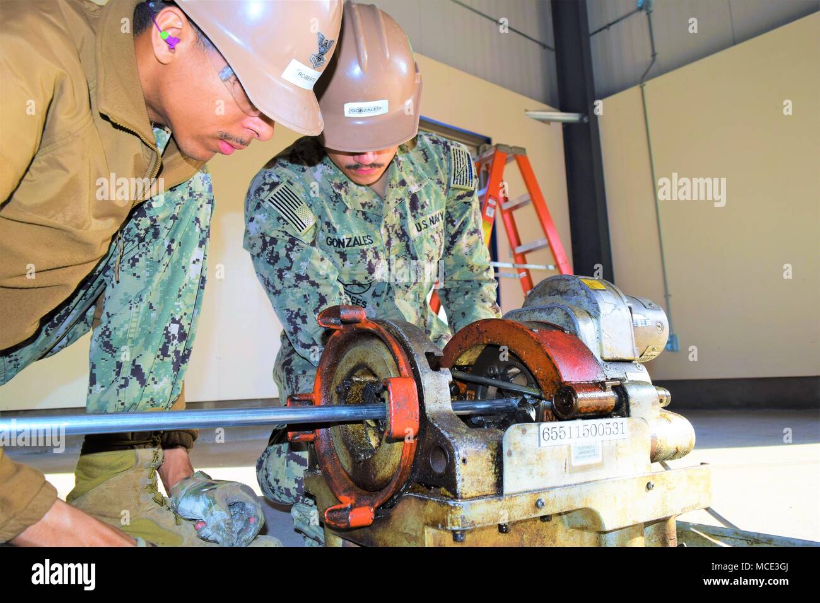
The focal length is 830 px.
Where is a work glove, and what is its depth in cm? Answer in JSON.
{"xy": [219, 509], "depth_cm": 143.4}
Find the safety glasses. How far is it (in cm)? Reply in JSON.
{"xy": [232, 83], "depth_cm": 133.4}
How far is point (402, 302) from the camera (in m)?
1.95
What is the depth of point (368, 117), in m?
1.78
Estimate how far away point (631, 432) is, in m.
1.23
